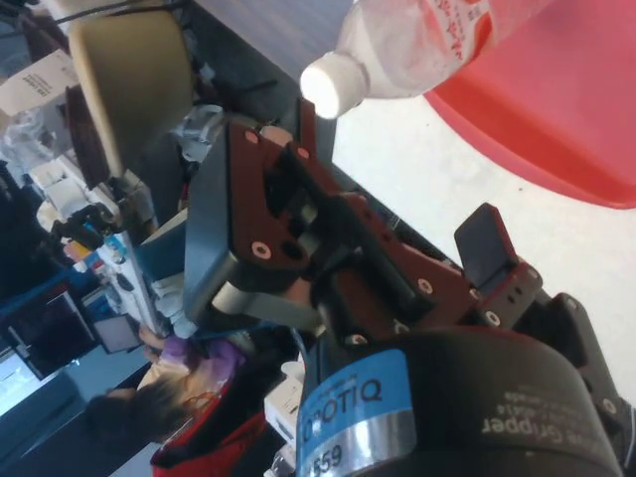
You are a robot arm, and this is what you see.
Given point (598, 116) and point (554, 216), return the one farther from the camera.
Point (554, 216)
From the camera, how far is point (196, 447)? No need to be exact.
Around 2.6 m
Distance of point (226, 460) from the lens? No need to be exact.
Around 2.7 m
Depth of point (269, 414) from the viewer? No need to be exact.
Around 1.5 m
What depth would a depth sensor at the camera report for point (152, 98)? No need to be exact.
Around 1.9 m
